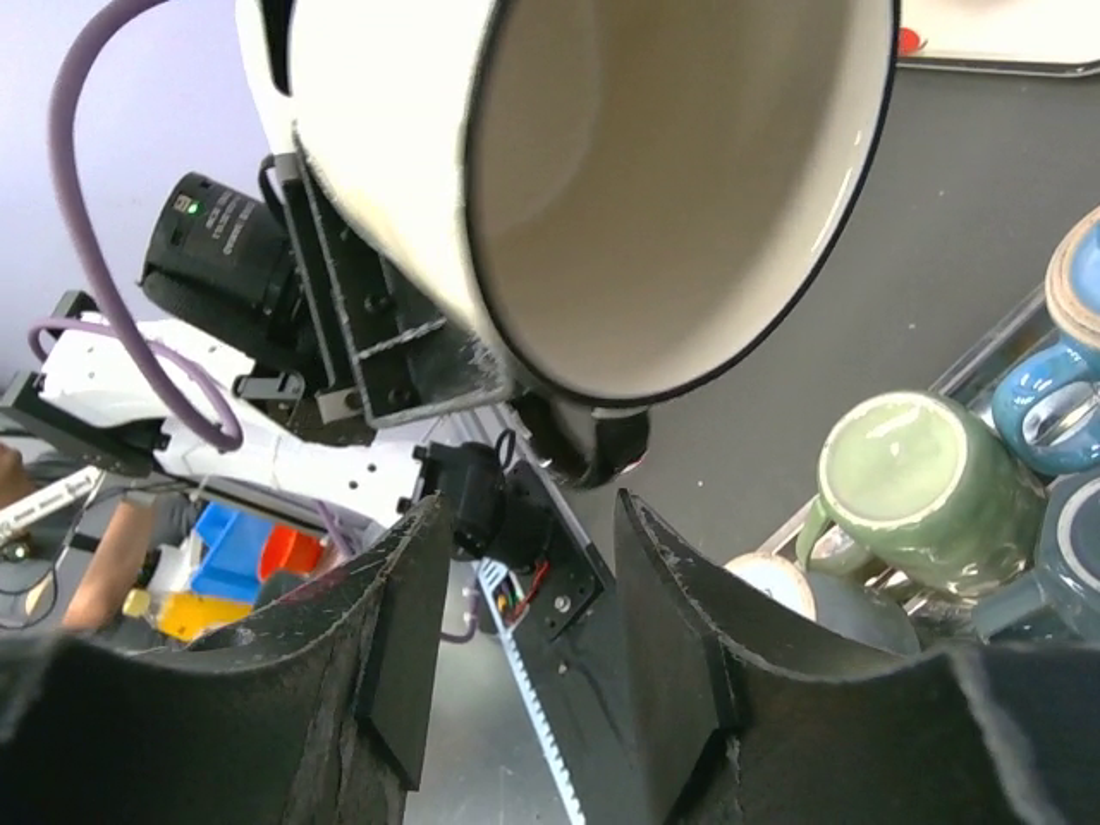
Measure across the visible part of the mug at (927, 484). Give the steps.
Physical size ≈ 9.3 cm
Opposite edges: (910, 578), (944, 397)
Size in pixels = √((944 − 910)² + (578 − 397)²) = 184 px
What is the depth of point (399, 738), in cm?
9.4
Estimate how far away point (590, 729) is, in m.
0.502
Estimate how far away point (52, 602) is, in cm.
72.3
